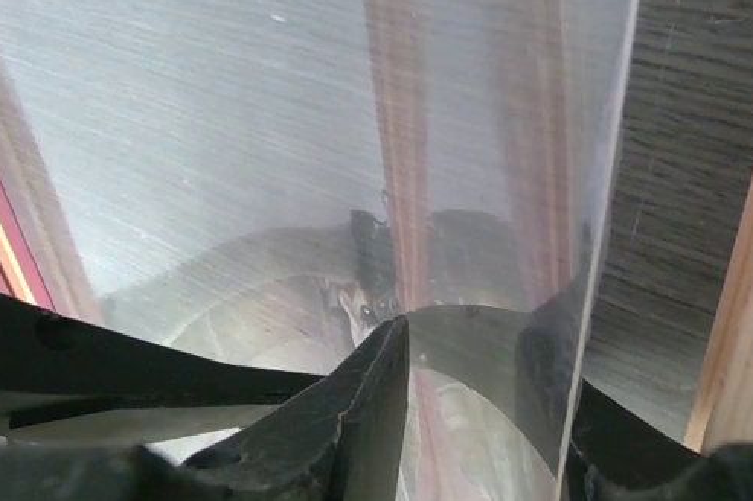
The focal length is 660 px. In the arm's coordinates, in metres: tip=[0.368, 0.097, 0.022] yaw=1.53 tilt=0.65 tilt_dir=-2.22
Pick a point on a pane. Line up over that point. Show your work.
Pane: pixel (293, 87)
Spot straight below the gripper: (483, 319)
Offset right in the picture ≈ -0.052 m
Offset up in the picture ≈ 0.048 m
Picture right, in the arm's axes = (cos(yaw), sin(yaw)) = (cos(1.53), sin(1.53)) = (0.041, 0.999)
Picture up, in the arm's axes = (-sin(yaw), cos(yaw)) = (-0.999, 0.041)
Move = offset right × picture right + offset up × picture up = -0.052 × (0.041, 0.999) + 0.048 × (-0.999, 0.041) = (-0.050, -0.050) m
Target = tip + move = (0.368, 0.097) + (-0.050, -0.050) = (0.318, 0.047) m
Length of the move = √((-0.050)² + (-0.050)²) = 0.071 m
Lined up already (within 0.02 m)? 0.071 ≥ 0.02, so no
